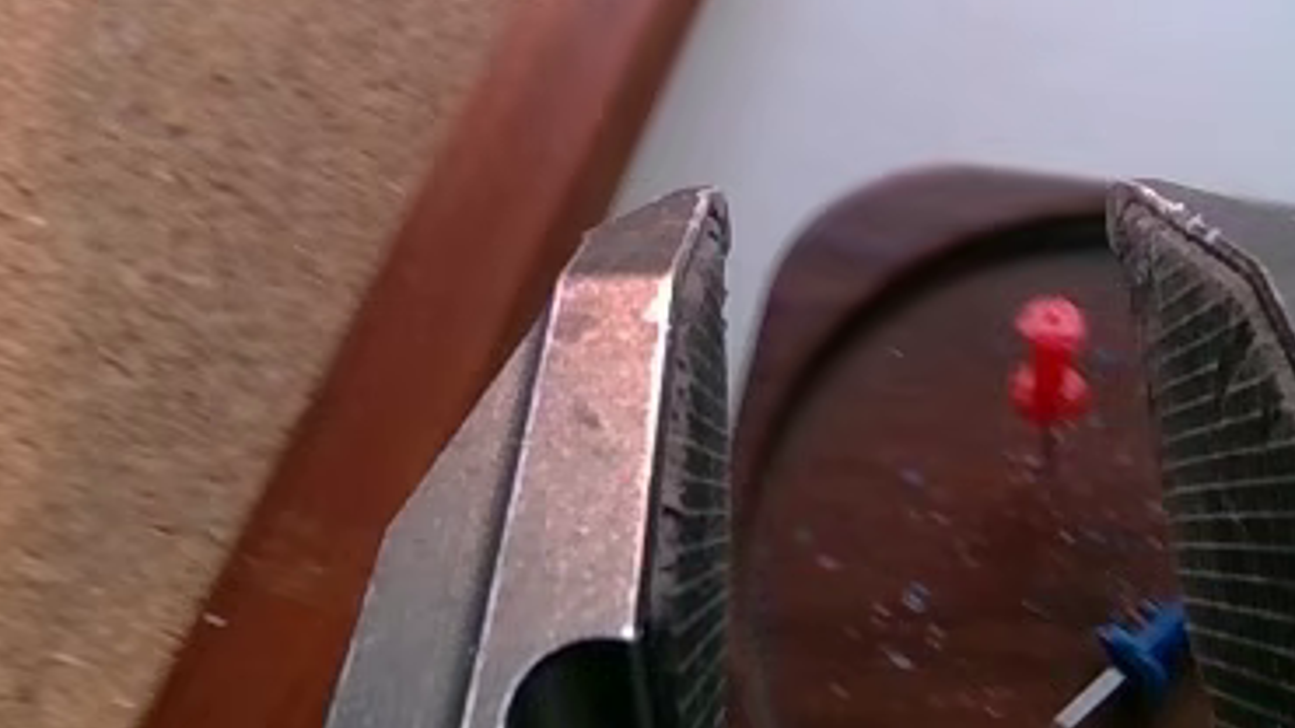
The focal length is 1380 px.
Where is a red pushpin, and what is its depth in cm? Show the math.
Location: (1044, 386)
Endpoints: (1050, 299), (1050, 442)
Span in the image = 442 − 299 = 143 px
Physical span ≈ 1.5 cm
Distance = focal length × physical span ÷ span in the image = 1380 × 1.5 ÷ 143 = 14.5 cm
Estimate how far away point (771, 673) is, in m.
0.136
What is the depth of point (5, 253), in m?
0.169
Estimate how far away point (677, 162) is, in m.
0.179
